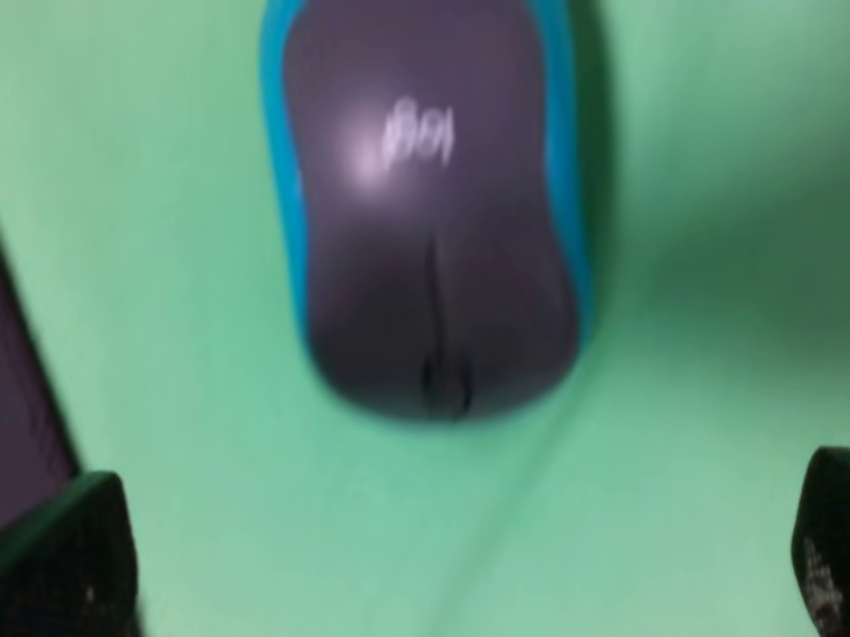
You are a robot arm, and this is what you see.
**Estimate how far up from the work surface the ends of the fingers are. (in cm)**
6.0

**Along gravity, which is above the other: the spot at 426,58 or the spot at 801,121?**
spot at 426,58

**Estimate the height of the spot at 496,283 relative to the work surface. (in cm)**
2.8

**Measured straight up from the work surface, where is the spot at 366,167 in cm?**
2.9

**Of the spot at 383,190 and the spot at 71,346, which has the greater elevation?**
spot at 383,190

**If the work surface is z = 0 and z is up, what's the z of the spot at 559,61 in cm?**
2.1

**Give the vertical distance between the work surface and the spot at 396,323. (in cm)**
2.7

